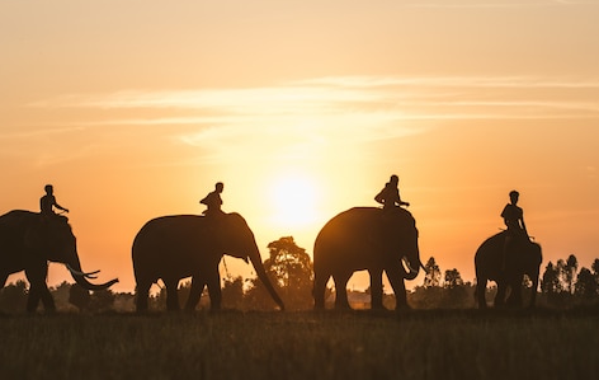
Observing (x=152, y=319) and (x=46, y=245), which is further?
(x=46, y=245)

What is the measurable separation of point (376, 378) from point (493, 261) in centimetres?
3067

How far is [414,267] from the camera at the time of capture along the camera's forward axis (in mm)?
40726

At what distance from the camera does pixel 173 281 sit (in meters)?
41.1

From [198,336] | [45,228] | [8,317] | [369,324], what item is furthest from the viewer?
[45,228]

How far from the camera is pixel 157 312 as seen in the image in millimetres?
37598

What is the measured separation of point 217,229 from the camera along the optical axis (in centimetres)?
4060

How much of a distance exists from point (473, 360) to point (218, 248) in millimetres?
23985

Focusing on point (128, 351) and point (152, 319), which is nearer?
point (128, 351)

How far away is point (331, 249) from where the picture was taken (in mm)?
43176

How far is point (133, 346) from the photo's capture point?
820 inches

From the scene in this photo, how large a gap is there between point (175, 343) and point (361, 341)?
300cm

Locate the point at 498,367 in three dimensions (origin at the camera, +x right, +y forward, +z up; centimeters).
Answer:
(245, 1670, -219)

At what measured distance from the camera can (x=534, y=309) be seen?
36.4 m

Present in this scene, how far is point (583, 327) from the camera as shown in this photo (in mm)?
25181

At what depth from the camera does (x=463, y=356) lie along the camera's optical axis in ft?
58.4

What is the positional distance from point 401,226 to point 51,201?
10.4 m

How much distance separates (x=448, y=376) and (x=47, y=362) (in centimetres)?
565

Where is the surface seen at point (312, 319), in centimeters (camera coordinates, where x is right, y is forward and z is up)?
(30, 3048, -292)

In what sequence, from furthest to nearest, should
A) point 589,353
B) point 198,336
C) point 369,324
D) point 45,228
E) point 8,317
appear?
1. point 45,228
2. point 8,317
3. point 369,324
4. point 198,336
5. point 589,353

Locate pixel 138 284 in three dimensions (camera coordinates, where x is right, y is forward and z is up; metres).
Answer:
(-4.93, 41.36, -2.88)

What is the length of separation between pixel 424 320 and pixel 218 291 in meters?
11.6

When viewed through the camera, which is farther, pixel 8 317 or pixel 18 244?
pixel 18 244
